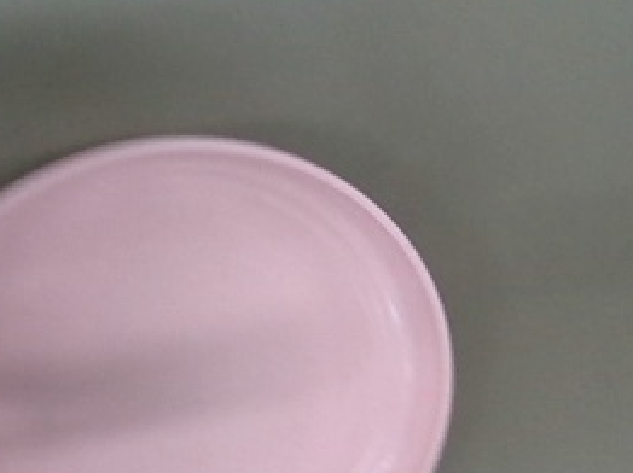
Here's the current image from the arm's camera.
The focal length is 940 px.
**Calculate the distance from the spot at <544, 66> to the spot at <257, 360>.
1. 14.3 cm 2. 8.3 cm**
1

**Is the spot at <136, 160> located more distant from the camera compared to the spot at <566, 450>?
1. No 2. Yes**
1

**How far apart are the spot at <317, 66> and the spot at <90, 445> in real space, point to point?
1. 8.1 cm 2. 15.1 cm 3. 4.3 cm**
2

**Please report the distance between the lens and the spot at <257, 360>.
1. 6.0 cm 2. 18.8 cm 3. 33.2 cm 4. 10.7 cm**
3

